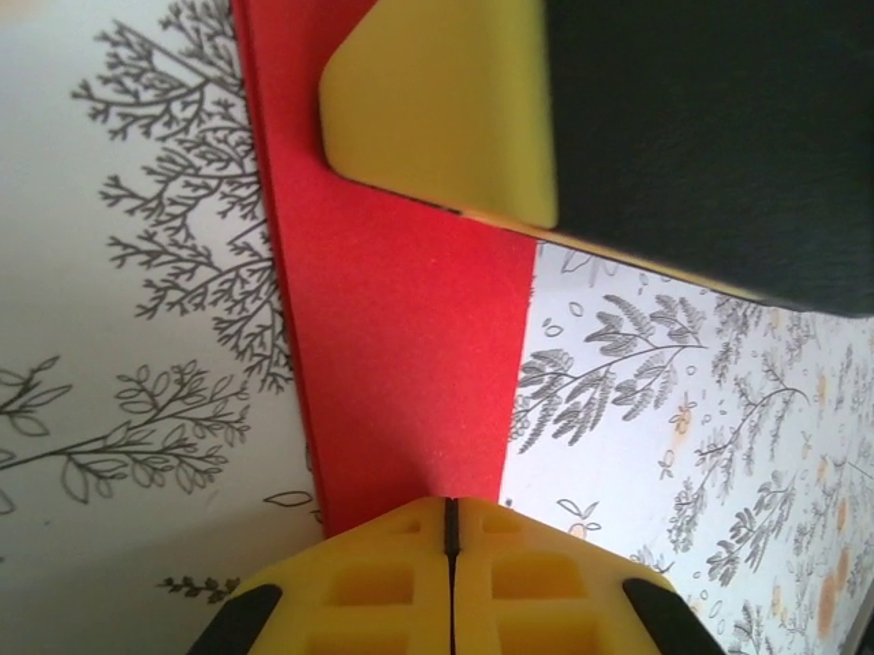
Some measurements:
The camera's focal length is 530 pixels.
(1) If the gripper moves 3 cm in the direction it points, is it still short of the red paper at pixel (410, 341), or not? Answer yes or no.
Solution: No
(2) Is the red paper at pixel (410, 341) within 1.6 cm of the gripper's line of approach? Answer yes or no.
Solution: No
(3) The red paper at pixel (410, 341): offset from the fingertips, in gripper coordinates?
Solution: 0.7 cm left, 2.8 cm up and 1.5 cm forward
